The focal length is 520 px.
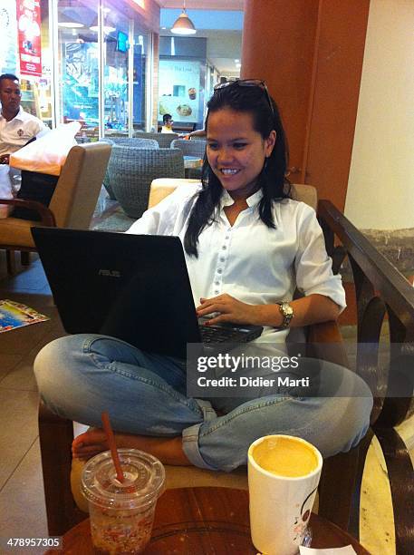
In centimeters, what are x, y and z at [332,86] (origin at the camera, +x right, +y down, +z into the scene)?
(51, -78, 212)

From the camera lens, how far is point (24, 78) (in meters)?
4.52

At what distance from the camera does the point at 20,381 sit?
7.06 feet

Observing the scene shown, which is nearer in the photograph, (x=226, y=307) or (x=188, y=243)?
(x=226, y=307)

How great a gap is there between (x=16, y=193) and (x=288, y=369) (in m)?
2.41

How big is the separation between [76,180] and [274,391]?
2137mm

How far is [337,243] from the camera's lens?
232 centimetres

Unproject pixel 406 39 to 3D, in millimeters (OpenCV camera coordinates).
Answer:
(793, -946, 2053)

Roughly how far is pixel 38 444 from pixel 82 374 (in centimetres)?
83

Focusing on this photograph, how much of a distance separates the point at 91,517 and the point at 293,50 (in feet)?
6.59

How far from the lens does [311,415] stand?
0.97 meters

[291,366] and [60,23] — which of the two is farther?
[60,23]

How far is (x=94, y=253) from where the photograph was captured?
3.36 ft

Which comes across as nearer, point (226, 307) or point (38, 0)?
point (226, 307)

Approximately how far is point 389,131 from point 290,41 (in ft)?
1.84

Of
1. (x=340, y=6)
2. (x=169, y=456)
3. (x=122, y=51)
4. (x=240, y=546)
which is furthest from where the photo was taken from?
(x=122, y=51)

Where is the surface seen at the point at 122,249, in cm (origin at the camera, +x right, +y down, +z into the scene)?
(-16, -5, 99)

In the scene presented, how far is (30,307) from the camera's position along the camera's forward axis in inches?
115

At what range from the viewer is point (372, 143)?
2186 millimetres

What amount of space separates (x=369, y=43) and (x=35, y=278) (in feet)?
7.89

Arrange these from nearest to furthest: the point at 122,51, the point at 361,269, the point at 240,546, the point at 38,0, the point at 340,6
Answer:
the point at 240,546
the point at 361,269
the point at 340,6
the point at 38,0
the point at 122,51

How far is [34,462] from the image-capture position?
164 cm

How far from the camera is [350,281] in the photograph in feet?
7.75
